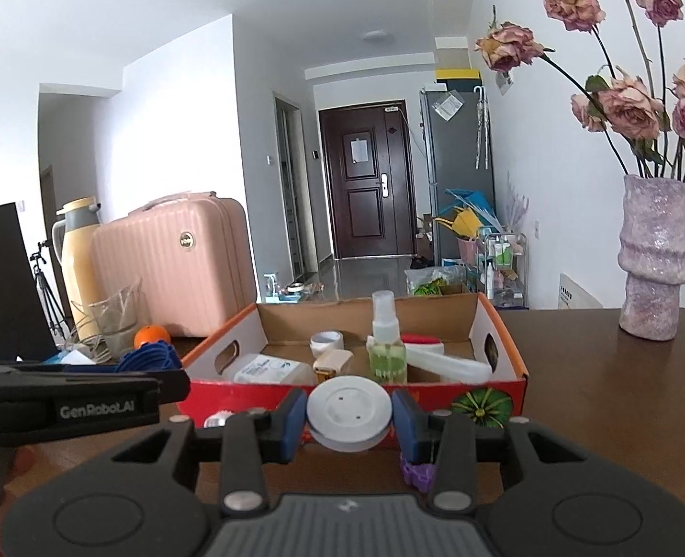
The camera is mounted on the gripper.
Looking at point (x=180, y=434) and point (x=529, y=43), the camera sits closer to point (x=180, y=434).
Looking at point (x=479, y=189) and point (x=303, y=57), the camera sits closer to point (x=479, y=189).
Looking at point (x=347, y=326) and point (x=287, y=93), the camera sits closer to point (x=347, y=326).
Along the camera's viewing axis, point (x=251, y=136) is 2.9 meters out.
Between point (x=347, y=326) and point (x=251, y=136), the distance is 2.9 meters.
Between point (x=303, y=57) and point (x=180, y=434), the distance is 4.7 meters.
The 3D distance between point (x=479, y=189) and point (x=529, y=43) comes to 2.8 meters.
